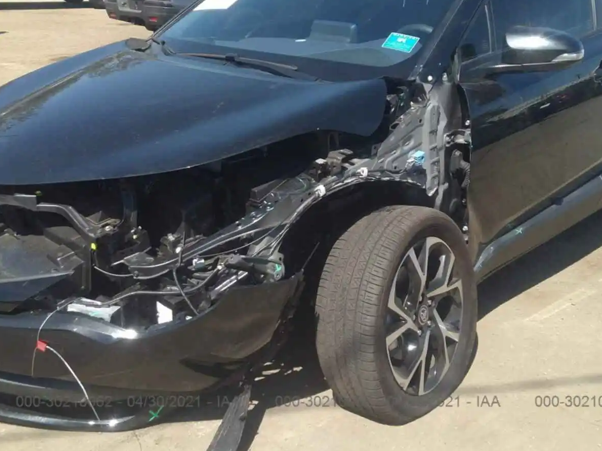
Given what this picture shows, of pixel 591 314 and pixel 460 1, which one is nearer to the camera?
pixel 460 1

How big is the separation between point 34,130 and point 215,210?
74 centimetres

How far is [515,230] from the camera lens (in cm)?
380

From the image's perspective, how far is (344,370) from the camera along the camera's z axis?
115 inches

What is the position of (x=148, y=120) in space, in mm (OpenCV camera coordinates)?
(-549, -377, 2984)

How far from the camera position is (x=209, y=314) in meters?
2.64

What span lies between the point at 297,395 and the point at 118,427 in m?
0.79

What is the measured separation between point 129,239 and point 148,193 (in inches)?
7.5

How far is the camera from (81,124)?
302 cm

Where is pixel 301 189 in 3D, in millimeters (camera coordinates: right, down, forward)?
(1, -130, 2984)

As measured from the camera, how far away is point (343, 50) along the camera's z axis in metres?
3.53

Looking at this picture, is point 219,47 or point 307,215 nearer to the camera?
point 307,215

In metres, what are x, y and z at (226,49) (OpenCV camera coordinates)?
(-0.33, -0.79, 3.74)

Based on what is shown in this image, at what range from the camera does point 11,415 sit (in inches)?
110

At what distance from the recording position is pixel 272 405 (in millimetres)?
3273

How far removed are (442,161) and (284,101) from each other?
0.69m

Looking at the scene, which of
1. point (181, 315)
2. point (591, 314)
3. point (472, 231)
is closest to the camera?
point (181, 315)

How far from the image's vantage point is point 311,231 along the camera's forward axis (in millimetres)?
2989

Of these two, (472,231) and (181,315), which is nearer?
(181,315)

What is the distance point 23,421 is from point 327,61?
5.99 feet

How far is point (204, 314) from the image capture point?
2.64 metres

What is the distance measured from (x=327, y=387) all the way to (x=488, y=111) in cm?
129

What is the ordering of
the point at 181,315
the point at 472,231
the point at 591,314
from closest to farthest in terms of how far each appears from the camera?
the point at 181,315 → the point at 472,231 → the point at 591,314
